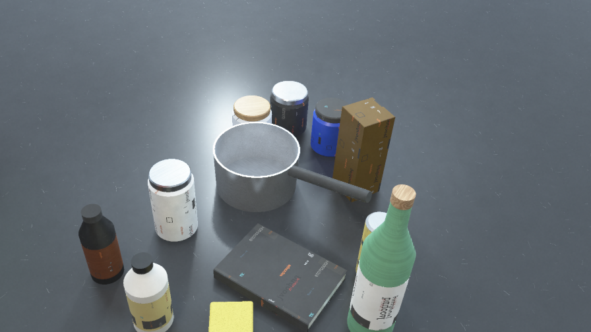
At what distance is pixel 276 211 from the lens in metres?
1.08

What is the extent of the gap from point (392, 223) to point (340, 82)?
2.560 feet

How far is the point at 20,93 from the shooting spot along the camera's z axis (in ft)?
4.37

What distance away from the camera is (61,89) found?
4.442ft

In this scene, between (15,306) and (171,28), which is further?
(171,28)

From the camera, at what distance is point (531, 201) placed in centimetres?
114.5

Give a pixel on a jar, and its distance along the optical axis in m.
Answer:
(326, 126), 1.157 m

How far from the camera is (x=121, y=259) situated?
940 millimetres

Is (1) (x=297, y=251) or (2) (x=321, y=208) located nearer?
(1) (x=297, y=251)

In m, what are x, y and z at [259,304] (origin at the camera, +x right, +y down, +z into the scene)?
(-0.060, 0.231, 0.919)

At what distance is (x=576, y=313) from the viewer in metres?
0.94

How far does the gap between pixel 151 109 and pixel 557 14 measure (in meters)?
1.37

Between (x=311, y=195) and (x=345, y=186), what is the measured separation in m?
0.16

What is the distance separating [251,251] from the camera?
3.200 feet

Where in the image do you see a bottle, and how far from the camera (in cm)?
[148, 295], 79.9 cm

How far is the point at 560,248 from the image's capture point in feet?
3.46

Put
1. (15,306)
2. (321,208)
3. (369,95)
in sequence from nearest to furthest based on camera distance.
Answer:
(15,306), (321,208), (369,95)

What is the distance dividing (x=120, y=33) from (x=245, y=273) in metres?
0.95

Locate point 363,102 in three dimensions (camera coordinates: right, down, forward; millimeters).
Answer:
(130, -121, 1044)
